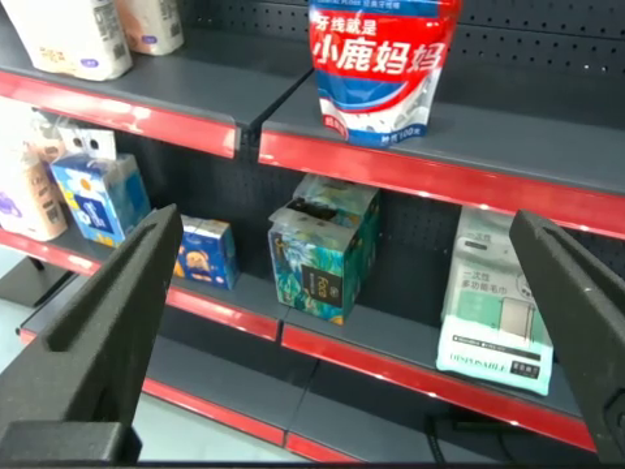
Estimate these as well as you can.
Q: distance from camera to point [271, 328], in inches?
A: 30.3 inches
Q: From the camera, how far is point [548, 175], in inches?
A: 17.0 inches
Q: Please report the distance between the lens and point [1, 54]. I need it in inches.
A: 26.0 inches
Q: What's the camera's distance to point [458, 284], in inches?
A: 28.1 inches
Q: Calculate the distance from point [98, 90] to point [389, 104]. I need it in inches.
A: 15.4 inches
Q: Is the distance from the camera to point [389, 104] smaller than the distance from the camera to point [478, 416]?
A: Yes
Q: Depth reading at point [98, 90], in inches?
A: 22.6 inches
